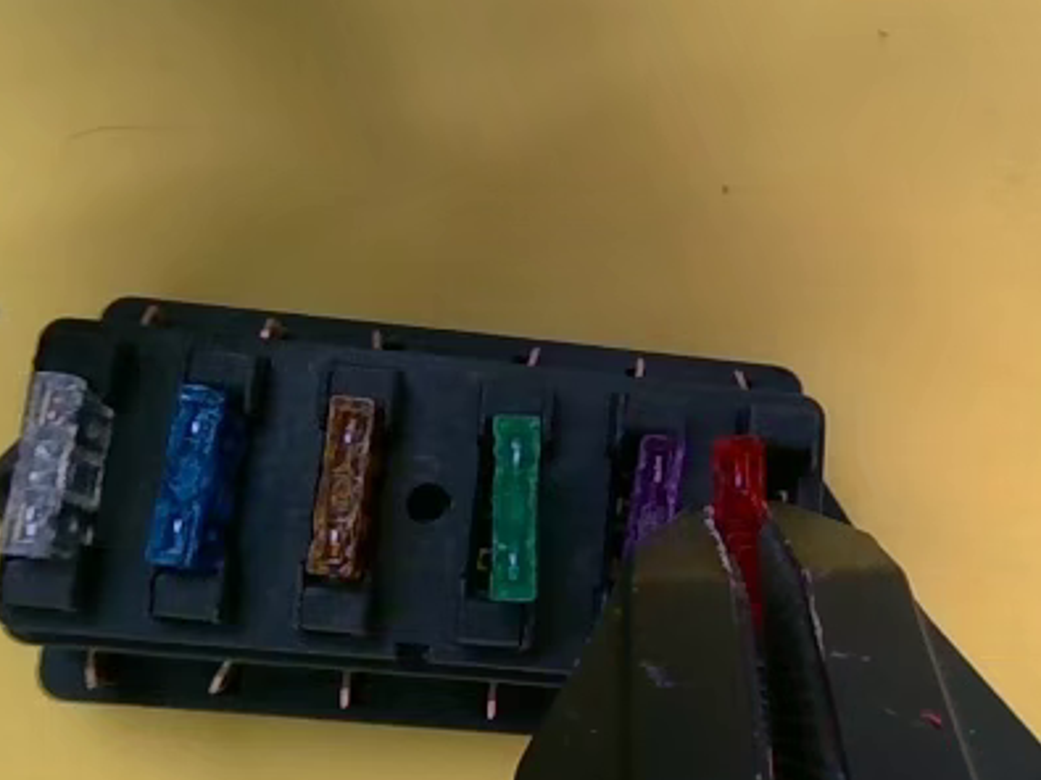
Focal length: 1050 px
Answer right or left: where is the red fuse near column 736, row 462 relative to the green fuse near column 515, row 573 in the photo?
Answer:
right
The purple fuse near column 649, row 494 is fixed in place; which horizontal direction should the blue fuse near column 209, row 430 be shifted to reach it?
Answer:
right
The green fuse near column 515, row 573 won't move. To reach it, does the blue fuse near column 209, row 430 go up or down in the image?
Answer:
down
